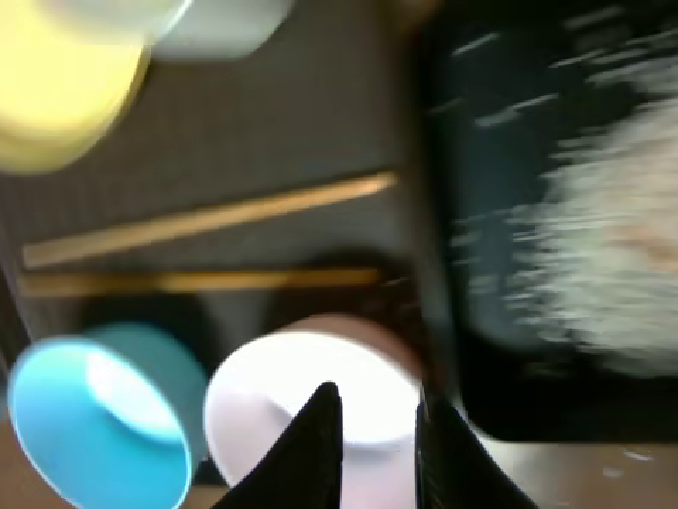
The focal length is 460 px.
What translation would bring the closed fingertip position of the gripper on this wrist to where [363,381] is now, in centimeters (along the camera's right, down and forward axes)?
(0.7, 3.6, 16.0)

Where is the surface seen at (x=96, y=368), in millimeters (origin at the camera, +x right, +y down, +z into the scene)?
(-160, 76, 316)

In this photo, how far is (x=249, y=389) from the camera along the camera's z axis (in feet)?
0.814

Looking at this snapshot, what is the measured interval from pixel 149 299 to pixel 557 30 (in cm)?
26.3

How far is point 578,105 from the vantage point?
191 millimetres

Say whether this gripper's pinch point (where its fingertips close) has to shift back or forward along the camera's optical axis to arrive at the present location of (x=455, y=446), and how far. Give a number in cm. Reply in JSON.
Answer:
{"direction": "back", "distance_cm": 2.7}

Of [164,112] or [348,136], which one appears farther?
[164,112]

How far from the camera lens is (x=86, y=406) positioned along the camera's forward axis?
0.320 m

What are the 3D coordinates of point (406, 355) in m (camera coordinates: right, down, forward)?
(0.033, 0.050, 0.224)

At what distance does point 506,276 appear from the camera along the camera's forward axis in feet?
0.722

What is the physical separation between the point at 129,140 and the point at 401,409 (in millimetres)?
214

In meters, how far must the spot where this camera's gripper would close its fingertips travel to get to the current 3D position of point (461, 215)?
0.145

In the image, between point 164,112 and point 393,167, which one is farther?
point 164,112

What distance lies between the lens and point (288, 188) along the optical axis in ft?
0.797

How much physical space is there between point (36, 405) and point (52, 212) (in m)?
0.118

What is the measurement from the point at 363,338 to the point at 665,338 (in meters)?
0.143

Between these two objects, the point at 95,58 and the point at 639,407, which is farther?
the point at 95,58

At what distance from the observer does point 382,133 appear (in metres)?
0.219

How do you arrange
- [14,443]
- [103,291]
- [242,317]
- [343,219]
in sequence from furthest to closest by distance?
[14,443], [103,291], [242,317], [343,219]

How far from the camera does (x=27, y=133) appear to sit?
277 millimetres

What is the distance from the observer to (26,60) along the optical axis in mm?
266

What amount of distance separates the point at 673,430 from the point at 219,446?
21.6 centimetres

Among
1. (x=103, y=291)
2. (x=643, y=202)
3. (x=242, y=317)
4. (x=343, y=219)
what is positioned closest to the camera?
(x=643, y=202)

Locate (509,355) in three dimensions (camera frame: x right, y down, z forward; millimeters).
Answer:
(88, 52, 231)

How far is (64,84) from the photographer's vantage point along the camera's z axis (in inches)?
10.37

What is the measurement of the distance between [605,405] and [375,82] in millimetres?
188

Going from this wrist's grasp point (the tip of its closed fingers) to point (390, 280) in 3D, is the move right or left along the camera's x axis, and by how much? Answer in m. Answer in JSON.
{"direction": "right", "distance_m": 0.020}
